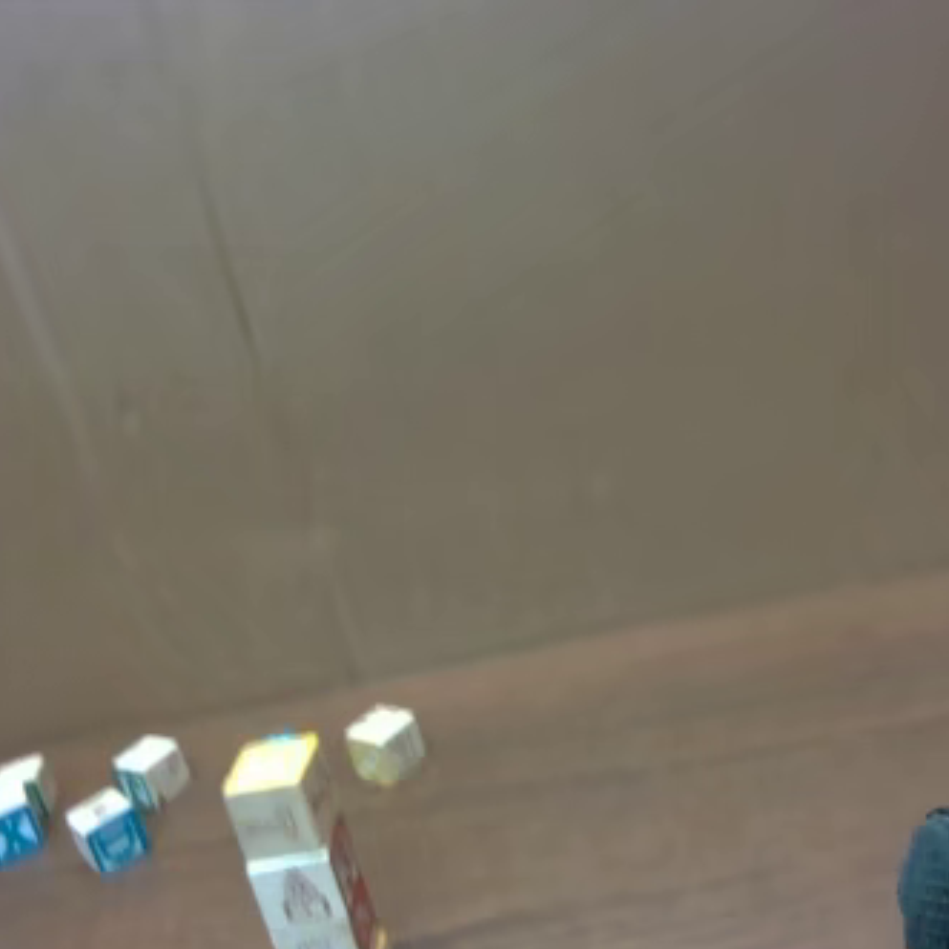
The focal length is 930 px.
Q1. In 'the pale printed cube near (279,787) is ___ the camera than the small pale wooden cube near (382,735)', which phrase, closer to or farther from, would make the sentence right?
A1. closer to

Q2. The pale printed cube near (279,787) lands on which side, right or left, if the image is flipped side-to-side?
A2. right

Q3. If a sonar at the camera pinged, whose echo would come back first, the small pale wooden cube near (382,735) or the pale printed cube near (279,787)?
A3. the pale printed cube

